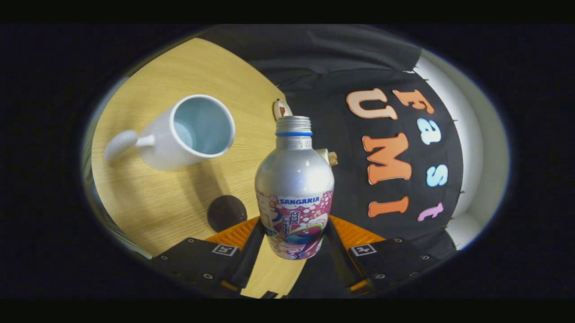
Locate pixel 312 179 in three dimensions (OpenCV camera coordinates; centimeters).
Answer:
(1.4, 1.3, 10.1)

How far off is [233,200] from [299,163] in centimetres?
22.6

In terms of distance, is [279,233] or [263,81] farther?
[263,81]

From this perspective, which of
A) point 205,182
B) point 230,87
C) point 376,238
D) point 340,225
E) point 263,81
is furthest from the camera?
point 263,81

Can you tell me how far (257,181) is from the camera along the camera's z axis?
11.2 centimetres

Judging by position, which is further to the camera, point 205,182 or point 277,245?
point 205,182

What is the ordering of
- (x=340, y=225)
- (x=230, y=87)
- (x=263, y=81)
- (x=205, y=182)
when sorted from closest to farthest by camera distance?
(x=340, y=225), (x=205, y=182), (x=230, y=87), (x=263, y=81)

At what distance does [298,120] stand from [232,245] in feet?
0.388

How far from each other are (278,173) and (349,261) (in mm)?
86

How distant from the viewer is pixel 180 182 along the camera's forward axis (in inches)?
6.45

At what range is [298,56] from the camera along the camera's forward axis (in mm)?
689

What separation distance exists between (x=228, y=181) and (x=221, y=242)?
0.205 meters

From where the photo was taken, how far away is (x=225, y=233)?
0.328 feet

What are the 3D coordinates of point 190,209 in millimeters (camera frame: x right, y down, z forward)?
(-154, 79, 169)

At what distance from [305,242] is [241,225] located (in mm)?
63

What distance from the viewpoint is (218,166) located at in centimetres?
25.3

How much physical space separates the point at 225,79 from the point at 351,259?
0.460m

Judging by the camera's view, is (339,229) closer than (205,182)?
Yes

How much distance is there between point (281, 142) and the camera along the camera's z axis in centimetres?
11.0

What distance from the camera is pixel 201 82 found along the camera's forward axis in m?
0.214

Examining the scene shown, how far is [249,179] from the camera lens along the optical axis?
0.350 meters

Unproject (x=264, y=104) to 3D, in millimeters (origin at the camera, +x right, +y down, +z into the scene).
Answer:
(-110, -276, 529)

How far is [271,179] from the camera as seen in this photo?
10.2cm
